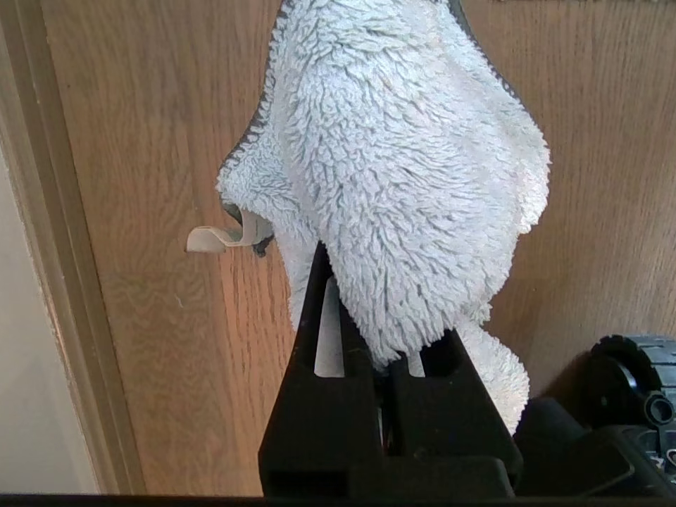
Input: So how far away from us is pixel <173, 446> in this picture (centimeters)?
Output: approx. 60 centimeters
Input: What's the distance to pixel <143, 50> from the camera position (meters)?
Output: approx. 0.41 meters
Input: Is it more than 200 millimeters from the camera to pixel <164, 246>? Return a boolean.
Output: true
